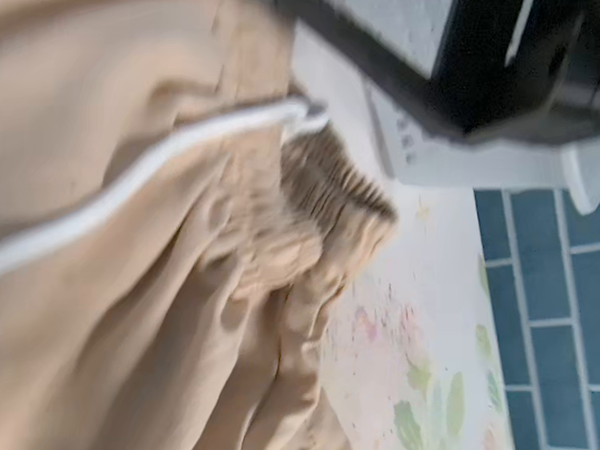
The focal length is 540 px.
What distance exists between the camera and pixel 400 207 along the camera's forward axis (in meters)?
0.428

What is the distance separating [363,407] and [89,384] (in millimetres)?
222

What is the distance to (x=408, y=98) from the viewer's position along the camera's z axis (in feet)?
0.609

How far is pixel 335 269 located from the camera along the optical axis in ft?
0.800

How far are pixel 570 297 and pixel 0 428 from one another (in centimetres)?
57.7

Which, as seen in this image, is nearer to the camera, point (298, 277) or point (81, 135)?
point (81, 135)

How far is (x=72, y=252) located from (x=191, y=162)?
0.191ft

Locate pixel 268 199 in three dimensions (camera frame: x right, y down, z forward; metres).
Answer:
(-0.015, -0.009, 0.226)

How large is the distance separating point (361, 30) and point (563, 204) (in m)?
0.471

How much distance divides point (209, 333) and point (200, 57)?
96 mm

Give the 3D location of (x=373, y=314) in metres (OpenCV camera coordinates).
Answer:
(0.045, 0.058, 0.373)

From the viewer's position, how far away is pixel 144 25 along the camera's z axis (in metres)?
0.189

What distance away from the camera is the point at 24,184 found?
0.145 metres

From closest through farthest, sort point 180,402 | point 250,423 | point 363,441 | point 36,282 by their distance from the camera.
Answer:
point 36,282, point 180,402, point 250,423, point 363,441

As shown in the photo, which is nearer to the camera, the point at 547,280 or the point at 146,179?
the point at 146,179

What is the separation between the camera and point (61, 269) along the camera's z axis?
6.00 inches

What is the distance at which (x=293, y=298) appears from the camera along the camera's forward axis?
23.7 cm

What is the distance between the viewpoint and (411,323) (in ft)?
1.376

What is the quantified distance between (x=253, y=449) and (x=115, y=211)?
11.2 cm

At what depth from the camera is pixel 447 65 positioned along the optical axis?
0.611ft

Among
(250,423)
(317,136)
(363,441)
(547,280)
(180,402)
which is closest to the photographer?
(180,402)

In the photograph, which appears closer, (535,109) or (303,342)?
(535,109)

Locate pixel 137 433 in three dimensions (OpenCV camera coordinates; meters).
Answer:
(-0.052, 0.063, 0.161)
